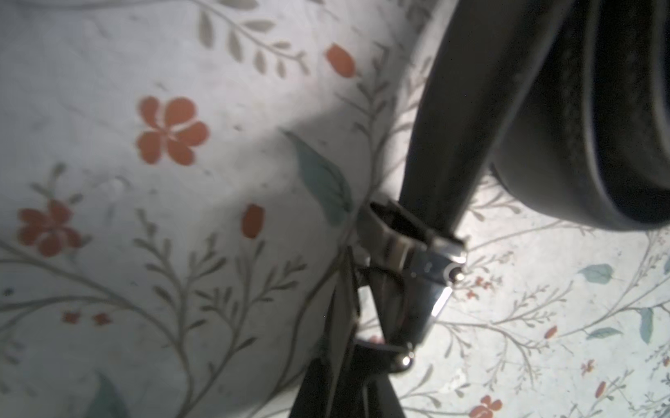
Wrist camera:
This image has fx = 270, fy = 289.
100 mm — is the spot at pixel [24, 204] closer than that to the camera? yes
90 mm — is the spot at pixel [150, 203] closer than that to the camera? yes
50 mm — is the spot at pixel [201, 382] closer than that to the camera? no
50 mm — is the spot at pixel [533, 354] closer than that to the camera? no
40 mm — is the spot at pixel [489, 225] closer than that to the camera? no
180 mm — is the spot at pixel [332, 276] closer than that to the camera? yes
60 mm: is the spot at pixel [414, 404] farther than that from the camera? yes
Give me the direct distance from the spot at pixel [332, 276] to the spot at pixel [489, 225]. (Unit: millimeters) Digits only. 64
